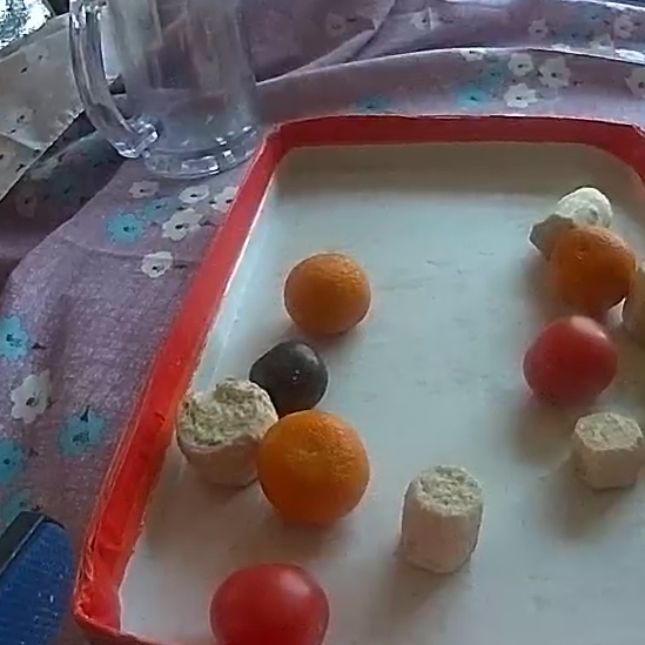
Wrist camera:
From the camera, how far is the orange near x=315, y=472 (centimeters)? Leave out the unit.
21.3

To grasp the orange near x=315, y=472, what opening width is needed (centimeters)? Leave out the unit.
3.4

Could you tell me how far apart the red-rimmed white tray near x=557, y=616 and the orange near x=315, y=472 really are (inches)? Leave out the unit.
3.4

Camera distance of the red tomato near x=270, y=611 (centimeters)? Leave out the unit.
18.1

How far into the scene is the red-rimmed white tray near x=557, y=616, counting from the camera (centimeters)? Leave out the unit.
19.8

